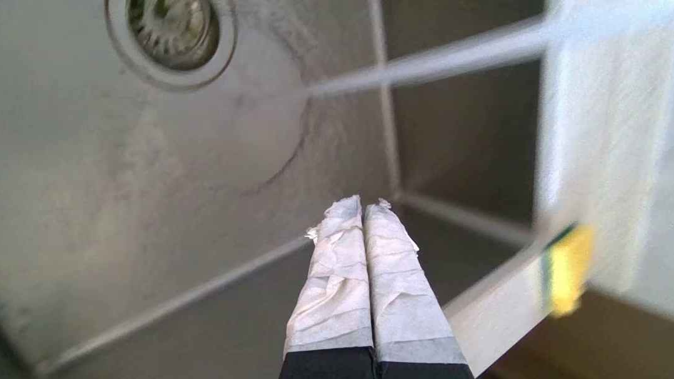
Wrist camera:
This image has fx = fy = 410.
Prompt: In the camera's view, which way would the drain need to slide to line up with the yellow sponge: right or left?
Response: Right

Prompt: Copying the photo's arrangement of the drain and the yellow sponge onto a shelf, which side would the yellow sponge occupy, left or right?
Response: Right

